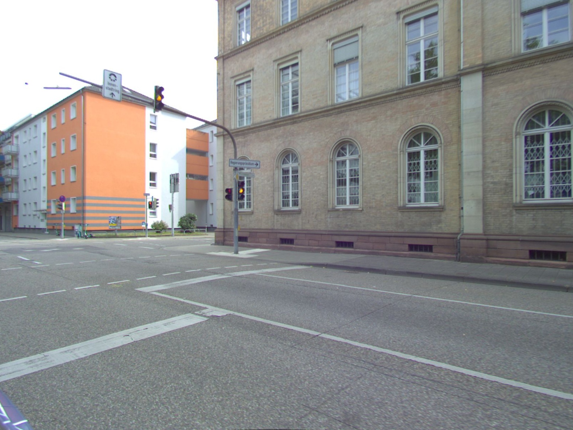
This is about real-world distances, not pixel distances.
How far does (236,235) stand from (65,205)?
22494mm

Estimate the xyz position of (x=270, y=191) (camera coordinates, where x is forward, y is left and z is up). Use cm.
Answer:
(1711, 76, 108)

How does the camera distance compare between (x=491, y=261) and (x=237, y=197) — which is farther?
(x=237, y=197)

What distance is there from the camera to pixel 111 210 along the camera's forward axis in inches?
1233

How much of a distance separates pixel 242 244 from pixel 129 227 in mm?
18950

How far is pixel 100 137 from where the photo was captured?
3064cm

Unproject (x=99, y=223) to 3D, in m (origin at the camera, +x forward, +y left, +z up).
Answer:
(30.46, 16.22, -0.76)

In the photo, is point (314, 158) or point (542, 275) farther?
point (314, 158)

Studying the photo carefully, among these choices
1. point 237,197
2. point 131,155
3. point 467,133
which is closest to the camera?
point 467,133

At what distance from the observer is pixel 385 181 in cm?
1347

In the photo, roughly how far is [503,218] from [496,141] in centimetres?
225

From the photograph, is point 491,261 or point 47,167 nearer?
point 491,261

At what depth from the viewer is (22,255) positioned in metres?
14.0

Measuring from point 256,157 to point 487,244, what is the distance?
35.3 feet

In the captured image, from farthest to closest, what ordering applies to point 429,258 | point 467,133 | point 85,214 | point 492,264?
point 85,214 > point 429,258 > point 467,133 > point 492,264

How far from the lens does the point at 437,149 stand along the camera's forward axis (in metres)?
14.2

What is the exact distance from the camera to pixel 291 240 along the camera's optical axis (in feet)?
54.6

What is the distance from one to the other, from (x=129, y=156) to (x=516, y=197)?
102 feet

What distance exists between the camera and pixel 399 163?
13.1 meters

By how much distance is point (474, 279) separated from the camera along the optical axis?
29.1 feet

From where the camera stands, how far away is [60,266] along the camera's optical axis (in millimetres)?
10923

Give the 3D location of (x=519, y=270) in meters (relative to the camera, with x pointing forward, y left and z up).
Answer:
(9.53, -6.08, -1.41)

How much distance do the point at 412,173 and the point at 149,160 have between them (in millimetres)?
27737
